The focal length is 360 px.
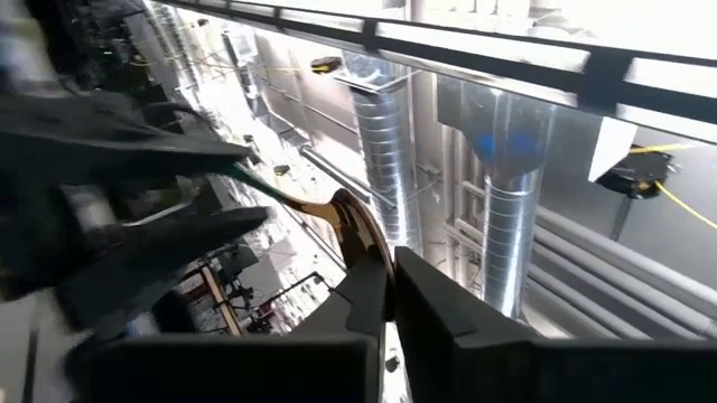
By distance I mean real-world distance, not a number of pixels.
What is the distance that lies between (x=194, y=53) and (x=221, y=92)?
0.558 metres

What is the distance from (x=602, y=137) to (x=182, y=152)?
1.778 m

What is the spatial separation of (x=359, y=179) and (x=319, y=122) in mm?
823

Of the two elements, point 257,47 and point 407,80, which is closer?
point 407,80

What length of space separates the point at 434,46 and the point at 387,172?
1692mm

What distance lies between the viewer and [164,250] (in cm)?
13.8

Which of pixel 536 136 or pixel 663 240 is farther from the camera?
pixel 663 240

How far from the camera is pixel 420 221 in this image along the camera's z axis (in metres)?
3.647

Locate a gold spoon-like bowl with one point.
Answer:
[353,228]

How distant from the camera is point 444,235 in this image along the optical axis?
3.428 metres

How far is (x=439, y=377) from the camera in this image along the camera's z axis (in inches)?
2.55

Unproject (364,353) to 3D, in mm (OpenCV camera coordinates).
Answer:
(1, 15, 34)

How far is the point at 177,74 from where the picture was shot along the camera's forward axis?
4466 millimetres

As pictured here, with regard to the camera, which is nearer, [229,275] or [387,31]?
[387,31]

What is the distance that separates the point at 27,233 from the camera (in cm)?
13.6

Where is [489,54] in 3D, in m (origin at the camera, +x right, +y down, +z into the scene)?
(0.474, -0.520, 1.301)

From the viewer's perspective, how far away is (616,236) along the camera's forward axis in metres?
2.020

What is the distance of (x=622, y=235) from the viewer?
1991 mm
